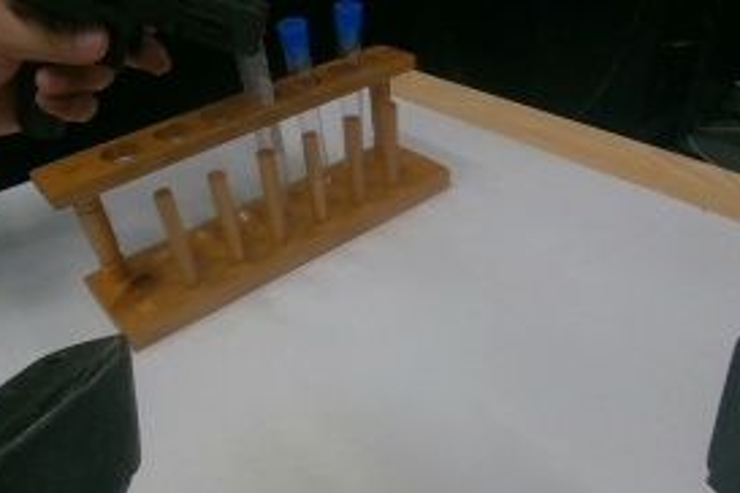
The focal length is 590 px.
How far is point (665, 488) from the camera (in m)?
0.233
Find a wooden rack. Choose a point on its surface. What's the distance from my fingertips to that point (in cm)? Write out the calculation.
Where the fingertips would meet: pixel (408, 358), depth ~ 11.2 cm
Wooden rack: pixel (161, 285), depth ~ 33.6 cm
Ahead = object depth - fingertip depth = 33.6 - 11.2 = 22.4 cm
Right of the fingertips ~ -12.3 cm
Down from the fingertips ~ -2.8 cm
Total distance = sqrt(ahead**2 + right**2 + down**2) = sqrt(22.4**2 + (-12.3)**2 + (-2.8)**2) = 25.7 cm
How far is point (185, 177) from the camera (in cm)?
45.9
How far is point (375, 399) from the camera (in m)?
0.281
